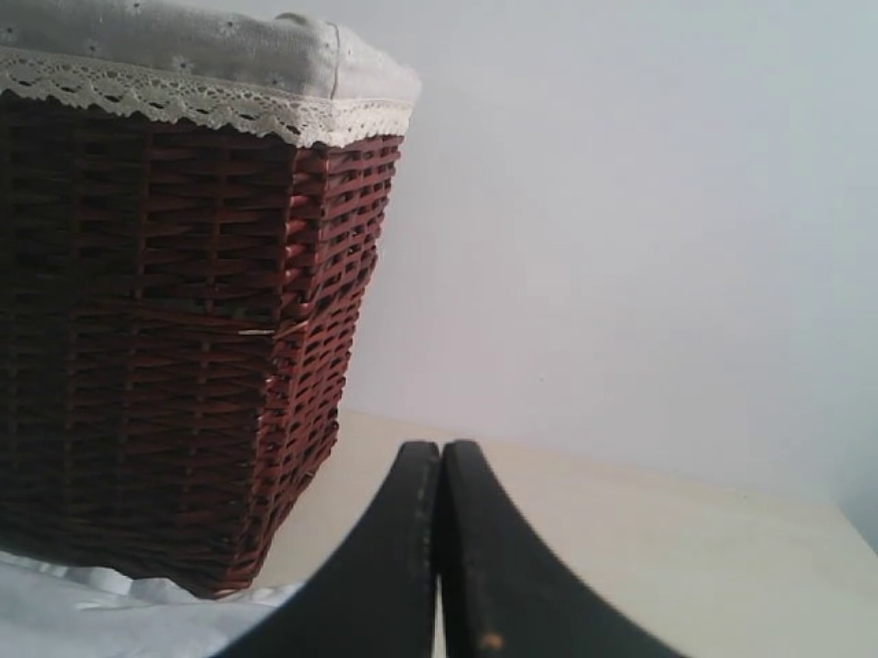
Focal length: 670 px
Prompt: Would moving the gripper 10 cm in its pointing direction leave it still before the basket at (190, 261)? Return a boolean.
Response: True

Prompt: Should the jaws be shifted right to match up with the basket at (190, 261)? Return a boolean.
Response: False

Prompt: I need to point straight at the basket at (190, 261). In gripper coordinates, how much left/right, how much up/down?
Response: 13.3 cm left / 3.8 cm down

